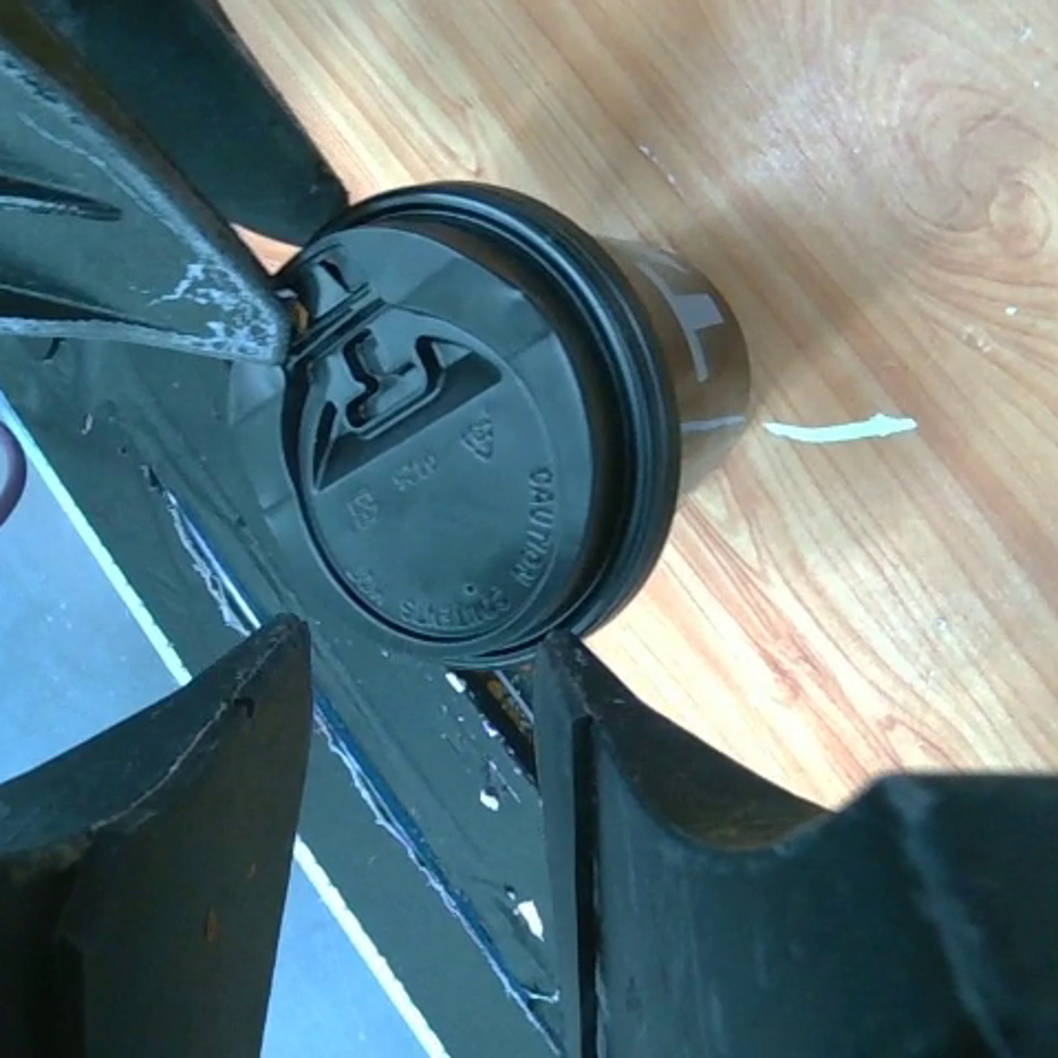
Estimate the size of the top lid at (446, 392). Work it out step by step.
Physical size ≈ 7.3 cm
Endpoints: (421, 217), (483, 649)
Size in pixels = sqrt((483 - 421)^2 + (649 - 217)^2) = 436 px
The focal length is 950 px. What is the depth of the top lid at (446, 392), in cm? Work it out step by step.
Depth = focal length * physical size / size in pixels = 950 * 7.3 / 436 = 15.9 cm
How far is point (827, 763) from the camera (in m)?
0.248
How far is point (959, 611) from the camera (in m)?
0.219
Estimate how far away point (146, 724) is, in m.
0.101
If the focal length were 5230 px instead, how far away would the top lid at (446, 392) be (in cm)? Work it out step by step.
Depth = focal length * physical size / size in pixels = 5230 * 7.3 / 436 = 87.6 cm
